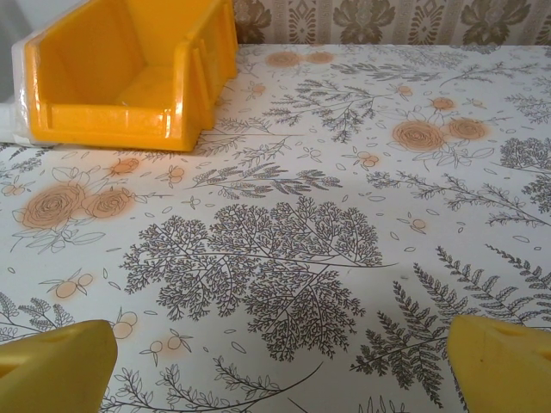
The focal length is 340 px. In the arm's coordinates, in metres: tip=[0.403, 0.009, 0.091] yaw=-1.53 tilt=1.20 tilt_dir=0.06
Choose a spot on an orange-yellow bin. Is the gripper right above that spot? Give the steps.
Orange-yellow bin: at (126, 73)
Where the gripper would land: (290, 405)
Gap right in the image ≈ -0.156 m
Gap up in the image ≈ 0.296 m
Image right, in the arm's axes = (cos(yaw), sin(yaw)) = (cos(-1.53), sin(-1.53)) = (0.041, -0.999)
Image up, in the arm's axes = (-sin(yaw), cos(yaw)) = (0.999, 0.041)
Move = gap right × image right + gap up × image up = -0.156 × (0.041, -0.999) + 0.296 × (0.999, 0.041) = (0.289, 0.168) m
Target = tip + move = (0.403, 0.009) + (0.289, 0.168) = (0.692, 0.177) m
Length of the move = √(0.289² + 0.168²) = 0.334 m
Lined up (within 0.02 m)? 0.334 ≥ 0.02, so no
